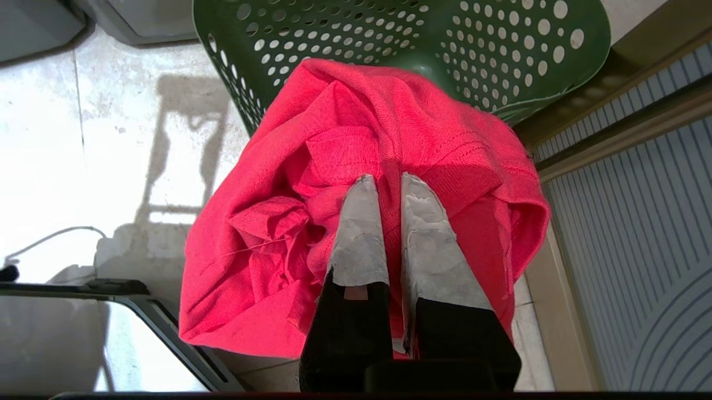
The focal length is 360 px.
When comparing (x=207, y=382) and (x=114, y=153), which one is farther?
(x=114, y=153)

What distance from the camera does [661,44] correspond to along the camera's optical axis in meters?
0.32

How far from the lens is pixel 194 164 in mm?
626

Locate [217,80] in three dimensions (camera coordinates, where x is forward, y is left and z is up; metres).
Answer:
(0.656, 0.254, 0.215)

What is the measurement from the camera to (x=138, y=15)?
572 millimetres

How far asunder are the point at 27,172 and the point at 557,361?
3.089 ft

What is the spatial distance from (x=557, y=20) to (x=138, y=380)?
581mm

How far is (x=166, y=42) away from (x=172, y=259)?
38.4 cm

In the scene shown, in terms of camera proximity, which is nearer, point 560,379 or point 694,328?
point 694,328

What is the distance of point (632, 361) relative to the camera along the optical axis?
17.18 inches

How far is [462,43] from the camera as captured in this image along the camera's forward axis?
1.882 ft

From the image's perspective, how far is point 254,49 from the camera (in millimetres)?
456

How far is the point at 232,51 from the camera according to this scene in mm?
416

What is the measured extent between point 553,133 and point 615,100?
9.7 centimetres

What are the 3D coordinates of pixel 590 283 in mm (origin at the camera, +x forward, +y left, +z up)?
(496, -320, -117)

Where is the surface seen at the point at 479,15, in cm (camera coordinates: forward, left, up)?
(51.6, -17.3, 26.2)

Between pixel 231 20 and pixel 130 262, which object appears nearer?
pixel 231 20

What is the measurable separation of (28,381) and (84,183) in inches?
14.70

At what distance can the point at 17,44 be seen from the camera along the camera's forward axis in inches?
23.56

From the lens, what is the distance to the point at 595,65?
371mm

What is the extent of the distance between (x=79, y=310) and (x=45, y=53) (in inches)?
22.08
